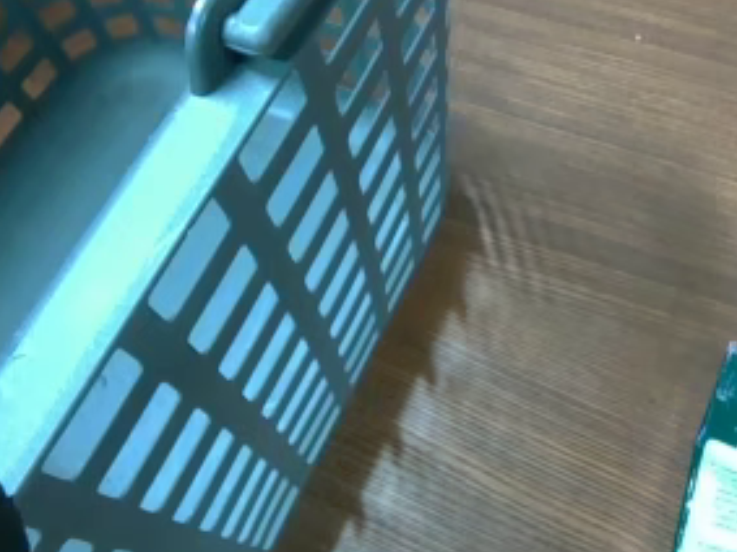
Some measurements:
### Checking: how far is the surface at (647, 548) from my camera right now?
About 35.6cm.

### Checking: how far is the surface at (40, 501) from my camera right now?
About 16.0cm.

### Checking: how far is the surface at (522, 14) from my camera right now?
About 48.9cm.

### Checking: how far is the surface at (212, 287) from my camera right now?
About 19.0cm.

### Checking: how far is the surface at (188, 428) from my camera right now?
About 21.3cm.

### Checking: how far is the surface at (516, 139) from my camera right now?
About 45.3cm.

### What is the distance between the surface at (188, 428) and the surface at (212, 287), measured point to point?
About 4.2cm.

